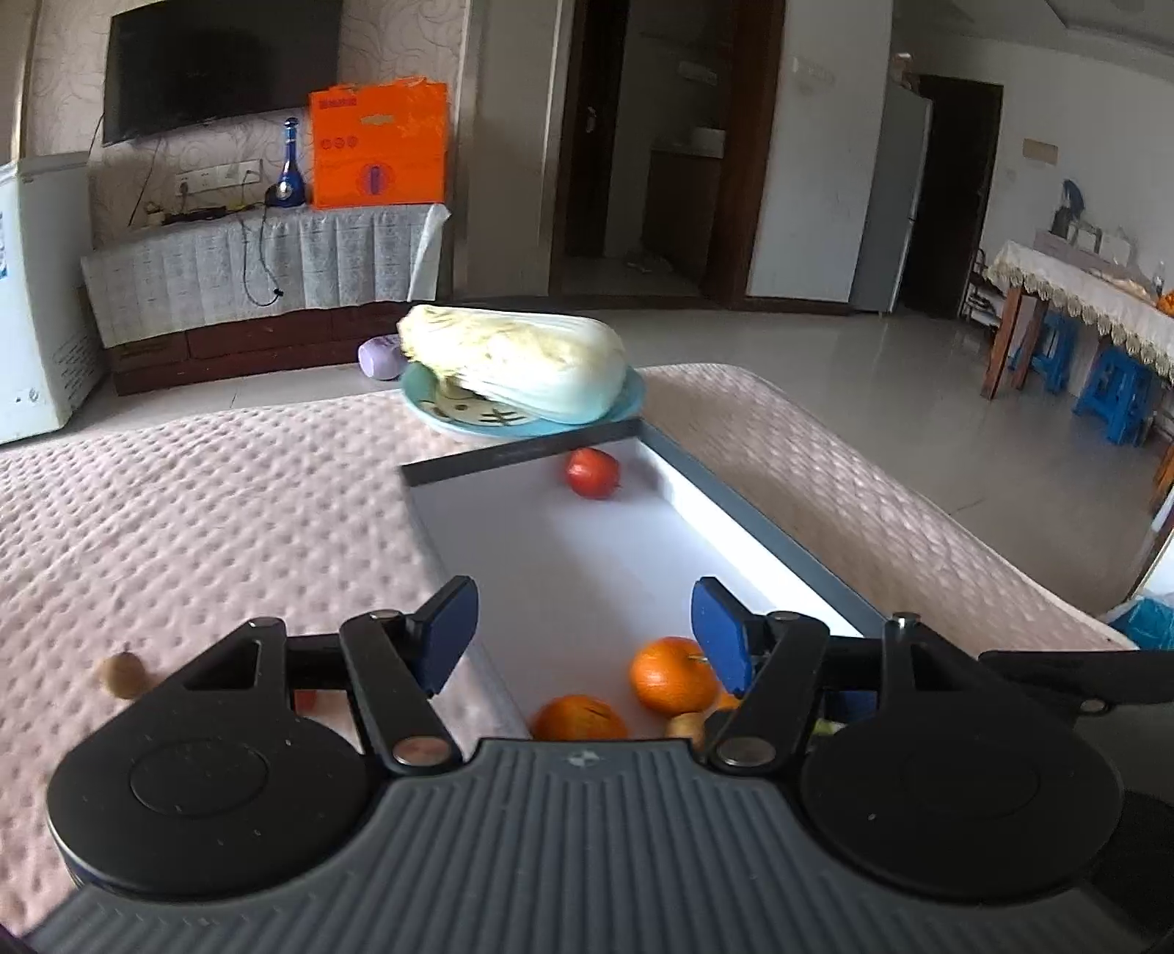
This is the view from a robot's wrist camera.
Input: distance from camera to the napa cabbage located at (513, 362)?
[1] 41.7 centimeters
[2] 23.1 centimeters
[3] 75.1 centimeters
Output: 1
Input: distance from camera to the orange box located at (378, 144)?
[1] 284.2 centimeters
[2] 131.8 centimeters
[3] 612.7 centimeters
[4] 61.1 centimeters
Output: 2
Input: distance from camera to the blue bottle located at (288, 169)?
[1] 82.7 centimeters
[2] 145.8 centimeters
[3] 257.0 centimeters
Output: 2
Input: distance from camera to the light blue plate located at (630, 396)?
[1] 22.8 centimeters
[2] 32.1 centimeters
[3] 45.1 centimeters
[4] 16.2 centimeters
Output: 3
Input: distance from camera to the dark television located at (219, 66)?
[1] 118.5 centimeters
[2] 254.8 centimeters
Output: 1
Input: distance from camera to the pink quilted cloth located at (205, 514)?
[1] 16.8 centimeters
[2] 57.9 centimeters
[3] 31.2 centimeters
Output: 3
